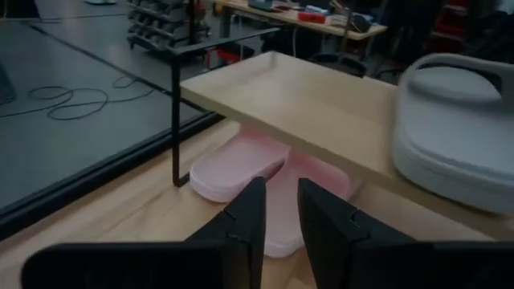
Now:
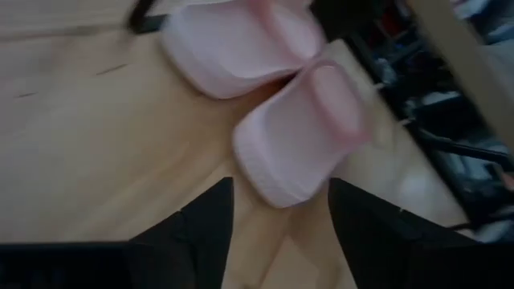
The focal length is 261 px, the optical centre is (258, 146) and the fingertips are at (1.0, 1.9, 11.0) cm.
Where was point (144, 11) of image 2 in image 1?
[177, 176]
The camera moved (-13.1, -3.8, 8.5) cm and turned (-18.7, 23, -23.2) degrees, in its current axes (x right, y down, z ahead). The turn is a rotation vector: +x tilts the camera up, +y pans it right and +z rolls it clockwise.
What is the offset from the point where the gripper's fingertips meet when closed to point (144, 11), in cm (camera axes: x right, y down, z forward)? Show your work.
Same point in image 1: (177, 176)
Lens distortion: small
With the camera's turn undone = (177, 176) rotated by (18.7, -23, 23.2) degrees = (45, 16)
Parallax in x = 45 - 144 = -99 px
Pixels from centre = 45 - 258 = -213 px
Depth = (focal length * move right - pixels from centre * move ahead) / parallax = (261 * (-13.1) - (-213) * 8.5) / (-99) = (-3419.1 - (-1810.5)) / (-99) = -1608.6 / (-99) = 16.2 cm
Right of the camera: about -7.2 cm
Down from the camera: about -8.5 cm
Offset = (right, down, depth) - fingertips = (-7.2, -8.5, 16.2) - (1.0, 1.9, 11.0) = (-8.2, -10.4, 5.2) cm
Would closing now pinch that exact spot? no
